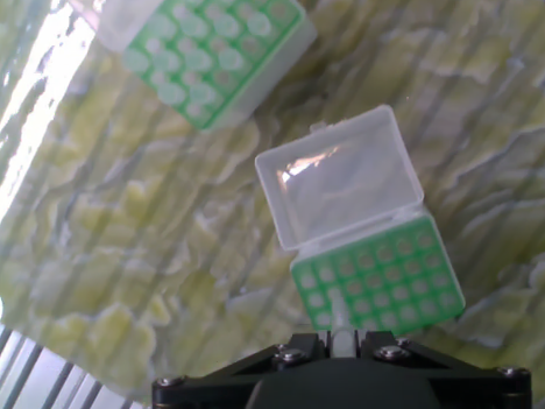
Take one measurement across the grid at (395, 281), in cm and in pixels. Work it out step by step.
Actual span ≈ 12.2 cm
Edges: (308, 313), (448, 263)
Span in pixels = √((448 − 308)² + (313 − 263)²) = 149 px
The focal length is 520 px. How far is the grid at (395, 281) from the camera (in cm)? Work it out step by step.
Depth = focal length × actual span / span in pixels = 520 × 12.2 / 149 = 42.6 cm
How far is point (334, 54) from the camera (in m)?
0.527
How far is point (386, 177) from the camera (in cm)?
54.4
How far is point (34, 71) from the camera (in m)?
0.548
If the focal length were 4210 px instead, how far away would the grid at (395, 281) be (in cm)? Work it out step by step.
Depth = focal length × actual span / span in pixels = 4210 × 12.2 / 149 = 344.7 cm
